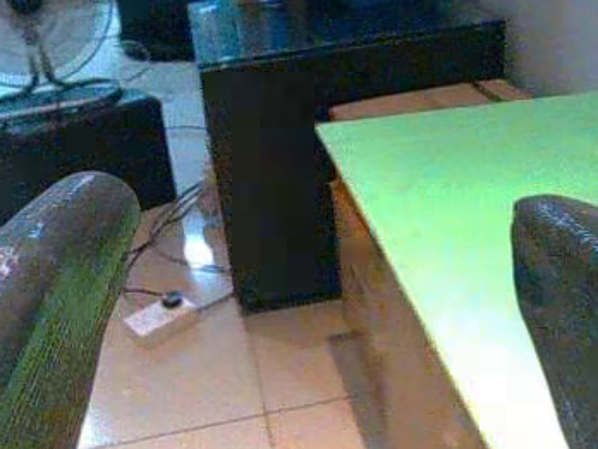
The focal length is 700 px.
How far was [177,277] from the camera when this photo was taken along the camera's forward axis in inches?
55.05

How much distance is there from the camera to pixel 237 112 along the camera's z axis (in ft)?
3.50

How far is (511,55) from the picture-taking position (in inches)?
43.64

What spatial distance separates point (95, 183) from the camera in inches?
3.85

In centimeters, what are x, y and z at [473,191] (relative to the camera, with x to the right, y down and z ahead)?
(15.9, -3.0, 64.5)

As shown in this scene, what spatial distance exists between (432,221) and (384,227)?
1.65 inches

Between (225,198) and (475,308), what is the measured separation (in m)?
0.69

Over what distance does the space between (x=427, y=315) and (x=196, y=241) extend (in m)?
1.05

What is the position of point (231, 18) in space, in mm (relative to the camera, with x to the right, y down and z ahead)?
(-124, -376, 1244)

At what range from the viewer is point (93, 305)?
8.7 centimetres

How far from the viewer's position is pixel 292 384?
113.0cm

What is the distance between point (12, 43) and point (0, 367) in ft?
5.16

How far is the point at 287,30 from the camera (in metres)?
1.15

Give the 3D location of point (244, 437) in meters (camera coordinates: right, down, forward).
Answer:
(-0.080, 0.310, 1.048)

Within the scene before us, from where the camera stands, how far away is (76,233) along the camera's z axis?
83 millimetres

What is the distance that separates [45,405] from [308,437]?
1010 millimetres

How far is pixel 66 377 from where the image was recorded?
7.9cm

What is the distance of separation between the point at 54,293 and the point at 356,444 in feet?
3.29
